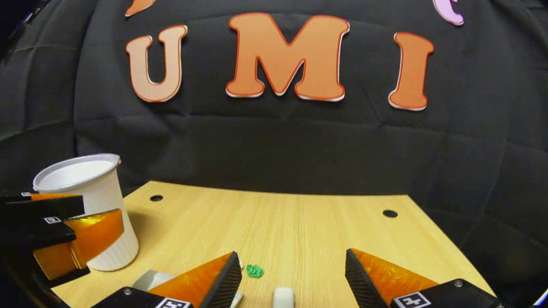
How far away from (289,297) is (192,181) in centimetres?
56.6

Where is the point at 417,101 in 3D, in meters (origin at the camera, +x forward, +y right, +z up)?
(0.553, 0.460, 0.197)

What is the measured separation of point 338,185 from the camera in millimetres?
679

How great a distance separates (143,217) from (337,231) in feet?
1.82

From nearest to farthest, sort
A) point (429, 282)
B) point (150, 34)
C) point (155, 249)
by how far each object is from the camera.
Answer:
point (429, 282) → point (155, 249) → point (150, 34)

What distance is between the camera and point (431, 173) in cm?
62.4

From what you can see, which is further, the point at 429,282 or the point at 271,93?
the point at 271,93

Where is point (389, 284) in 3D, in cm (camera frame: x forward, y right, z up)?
(8.4, 6.3, -8.2)

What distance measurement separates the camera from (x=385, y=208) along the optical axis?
0.60 meters

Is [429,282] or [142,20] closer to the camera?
[429,282]

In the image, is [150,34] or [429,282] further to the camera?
[150,34]

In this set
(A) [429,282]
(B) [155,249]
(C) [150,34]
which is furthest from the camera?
(C) [150,34]

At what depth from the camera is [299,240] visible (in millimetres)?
474

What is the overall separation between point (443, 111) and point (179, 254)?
3.001 feet

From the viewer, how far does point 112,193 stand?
1.045 feet

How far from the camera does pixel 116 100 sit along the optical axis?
608 millimetres

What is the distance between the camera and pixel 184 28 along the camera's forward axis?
1.793 feet

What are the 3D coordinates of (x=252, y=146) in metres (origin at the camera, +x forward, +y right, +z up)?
(0.664, -0.067, 0.028)

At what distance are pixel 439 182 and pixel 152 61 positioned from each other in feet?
3.80

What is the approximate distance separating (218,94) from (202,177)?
0.32 meters

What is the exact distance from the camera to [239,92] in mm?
607

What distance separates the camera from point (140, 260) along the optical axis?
0.35 meters

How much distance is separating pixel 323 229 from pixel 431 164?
482 millimetres
